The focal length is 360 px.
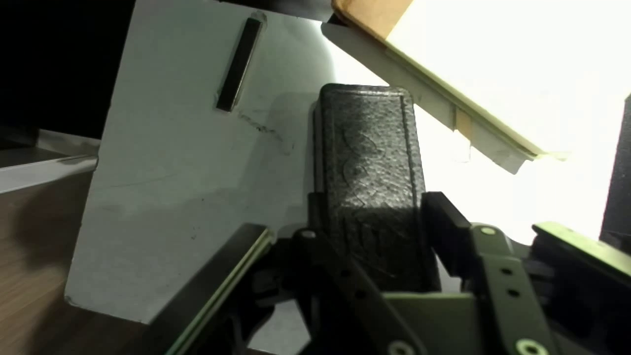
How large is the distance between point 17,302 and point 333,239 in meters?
0.45

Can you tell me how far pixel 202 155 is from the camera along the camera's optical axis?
22.2 cm

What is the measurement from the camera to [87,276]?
0.720ft

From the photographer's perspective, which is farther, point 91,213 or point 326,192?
point 91,213

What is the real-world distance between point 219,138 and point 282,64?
0.193 ft

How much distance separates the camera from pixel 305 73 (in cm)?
21.4

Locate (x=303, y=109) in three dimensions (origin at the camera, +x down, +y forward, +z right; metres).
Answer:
(-0.041, 0.215, -0.008)

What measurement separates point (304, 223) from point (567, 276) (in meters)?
0.14

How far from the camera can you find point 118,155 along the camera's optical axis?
0.740ft

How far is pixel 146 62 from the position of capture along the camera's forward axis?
0.729ft

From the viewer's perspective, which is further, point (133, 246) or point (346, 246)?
point (133, 246)

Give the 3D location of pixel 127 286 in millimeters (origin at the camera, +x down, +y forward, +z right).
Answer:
(65, 217, -113)

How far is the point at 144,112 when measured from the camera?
223mm

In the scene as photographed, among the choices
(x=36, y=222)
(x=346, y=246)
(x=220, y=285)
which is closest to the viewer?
(x=220, y=285)

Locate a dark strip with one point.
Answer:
(240, 63)

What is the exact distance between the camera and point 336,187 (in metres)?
0.17

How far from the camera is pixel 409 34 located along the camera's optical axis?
189 millimetres

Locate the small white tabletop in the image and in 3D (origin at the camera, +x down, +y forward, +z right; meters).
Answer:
(163, 197), at (0.012, 0.223, -0.094)

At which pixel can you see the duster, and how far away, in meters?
(369, 142), 0.180 meters

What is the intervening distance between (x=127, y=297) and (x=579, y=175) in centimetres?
26.2
